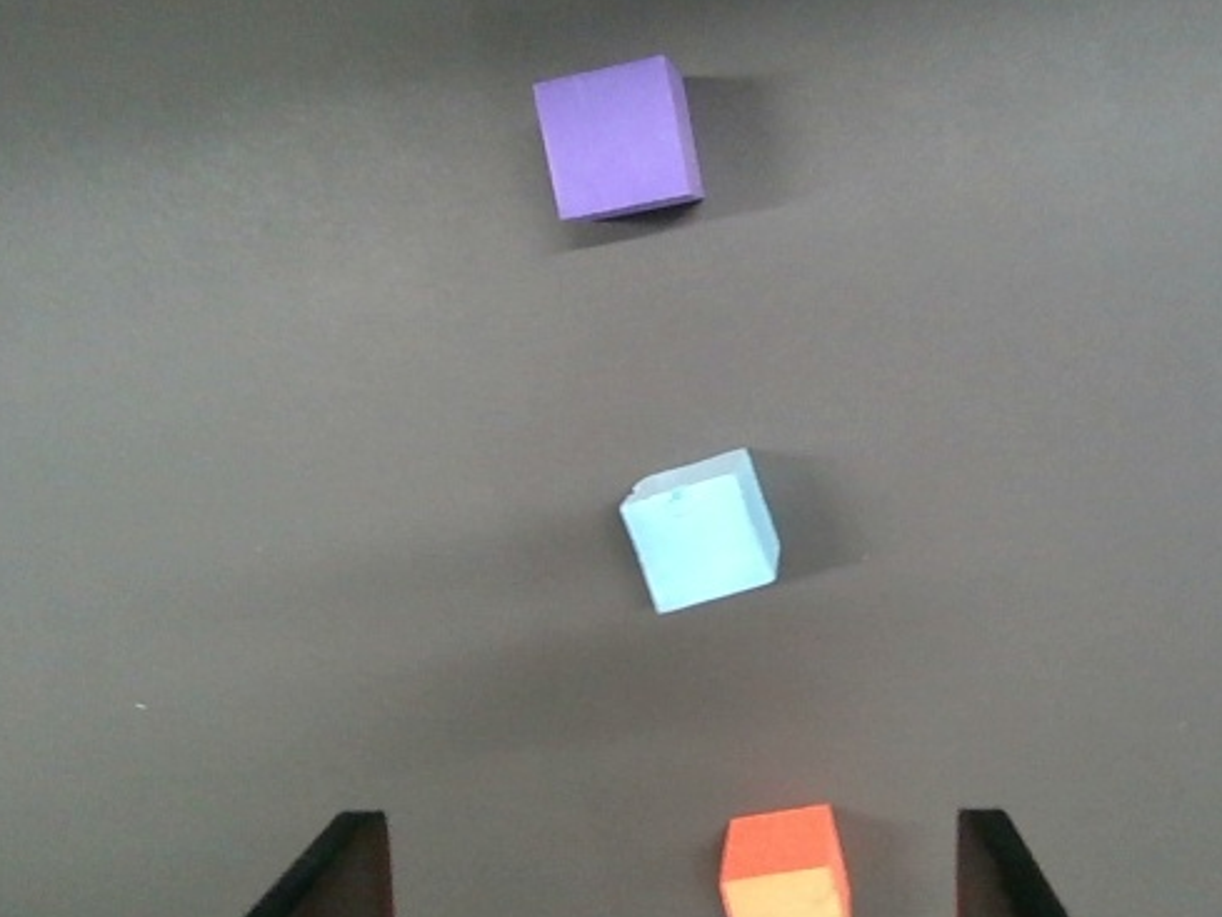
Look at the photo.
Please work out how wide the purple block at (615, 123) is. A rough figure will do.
6 cm
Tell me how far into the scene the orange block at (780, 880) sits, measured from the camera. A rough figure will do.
52 cm
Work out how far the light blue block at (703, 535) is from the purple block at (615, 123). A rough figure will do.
19 cm
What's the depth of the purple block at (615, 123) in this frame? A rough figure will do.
43 cm
